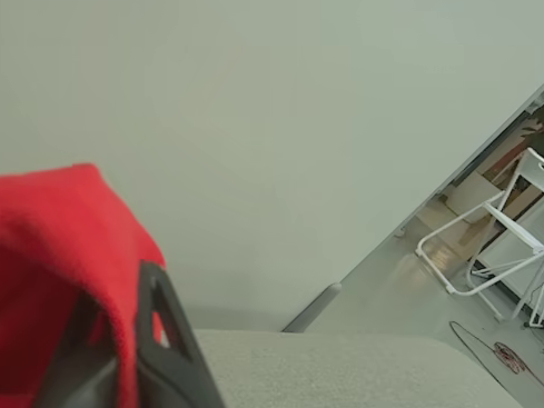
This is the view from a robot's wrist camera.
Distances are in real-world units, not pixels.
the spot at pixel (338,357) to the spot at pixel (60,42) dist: 41 cm
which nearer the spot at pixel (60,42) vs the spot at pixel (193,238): the spot at pixel (60,42)
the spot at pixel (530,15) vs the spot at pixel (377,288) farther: the spot at pixel (377,288)
